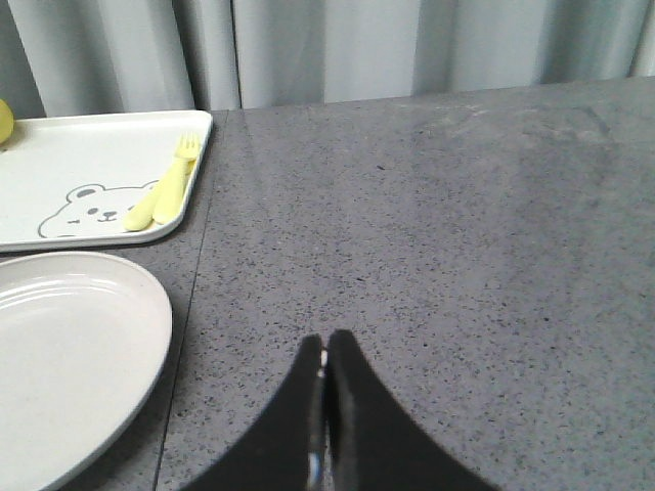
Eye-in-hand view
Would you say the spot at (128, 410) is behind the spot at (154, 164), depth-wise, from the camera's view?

No

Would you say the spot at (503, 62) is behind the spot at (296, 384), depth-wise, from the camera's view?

Yes

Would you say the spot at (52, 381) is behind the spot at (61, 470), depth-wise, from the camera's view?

Yes

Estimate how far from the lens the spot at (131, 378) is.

Approximately 301mm

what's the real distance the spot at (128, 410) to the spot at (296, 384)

Approximately 204mm

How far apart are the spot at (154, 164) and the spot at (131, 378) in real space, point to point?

Approximately 293mm

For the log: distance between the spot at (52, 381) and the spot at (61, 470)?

Approximately 91mm

